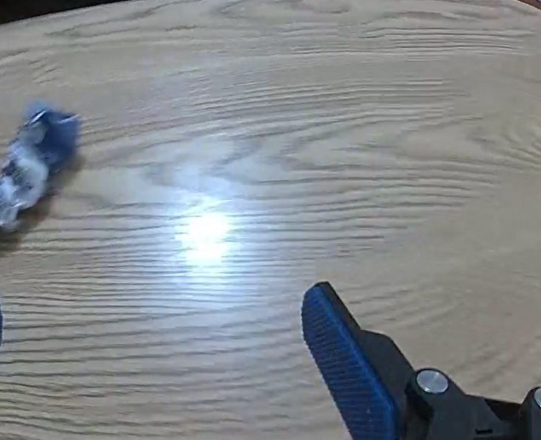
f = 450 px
Of pixel [268, 192] and pixel [394, 324], the camera is farther from pixel [268, 192].
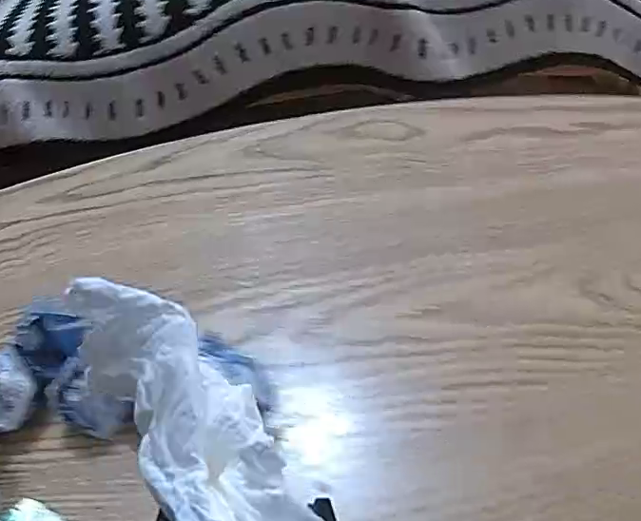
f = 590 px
Of pixel [224, 295] and pixel [615, 33], the camera is farther from pixel [615, 33].
